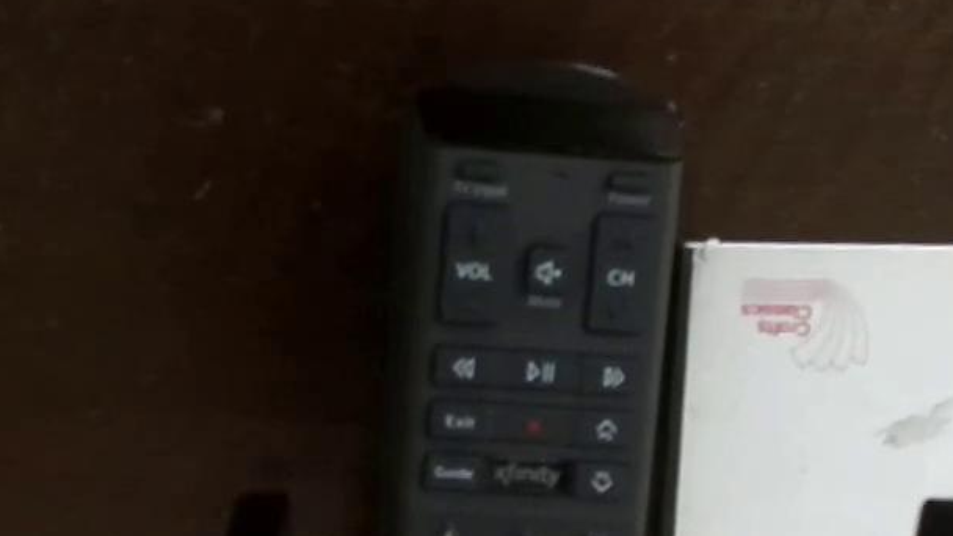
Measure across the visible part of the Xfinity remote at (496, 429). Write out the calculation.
Real size ~ 4.6 cm
Edge pixels: (389, 423), (652, 440)
Size in the image = sqrt((652 - 389)**2 + (440 - 423)**2) = 264 px
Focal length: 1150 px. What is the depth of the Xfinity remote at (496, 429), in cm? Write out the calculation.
Depth = focal length * real size / size in the image = 1150 * 4.6 / 264 = 20.0 cm
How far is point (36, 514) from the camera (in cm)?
24.2
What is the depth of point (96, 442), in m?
0.24
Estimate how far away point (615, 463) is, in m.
0.20
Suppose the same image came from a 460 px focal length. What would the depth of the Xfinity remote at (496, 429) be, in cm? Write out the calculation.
Depth = focal length * real size / size in the image = 460 * 4.6 / 264 = 8.0 cm
